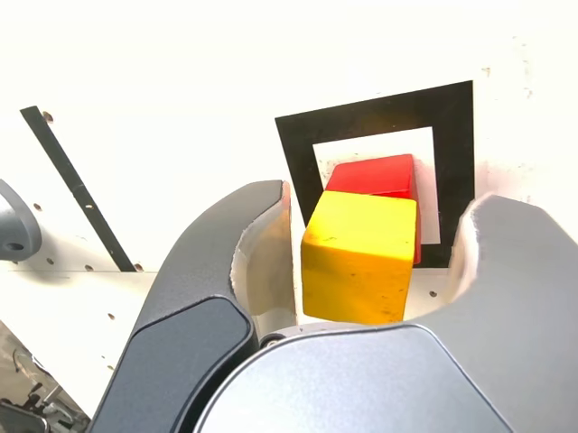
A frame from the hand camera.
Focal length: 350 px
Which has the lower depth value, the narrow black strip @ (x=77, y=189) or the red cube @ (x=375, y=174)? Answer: the red cube
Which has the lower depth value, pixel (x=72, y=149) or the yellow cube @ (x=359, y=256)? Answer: the yellow cube @ (x=359, y=256)
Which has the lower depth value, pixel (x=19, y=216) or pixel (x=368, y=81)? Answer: pixel (x=368, y=81)
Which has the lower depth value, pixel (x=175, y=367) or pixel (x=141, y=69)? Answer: pixel (x=175, y=367)
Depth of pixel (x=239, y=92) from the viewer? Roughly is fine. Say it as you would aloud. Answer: eight inches
